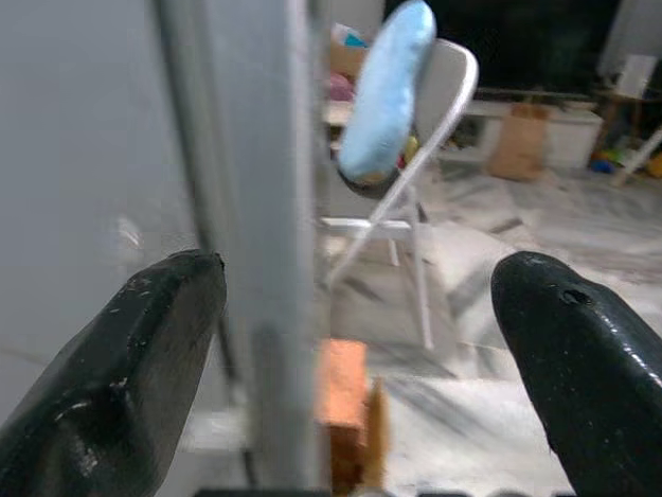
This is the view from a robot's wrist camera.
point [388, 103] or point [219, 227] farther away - point [388, 103]
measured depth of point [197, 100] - 5.2 inches
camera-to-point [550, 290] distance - 3.2 inches
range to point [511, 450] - 38.1 inches
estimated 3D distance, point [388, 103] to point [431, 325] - 25.9 inches
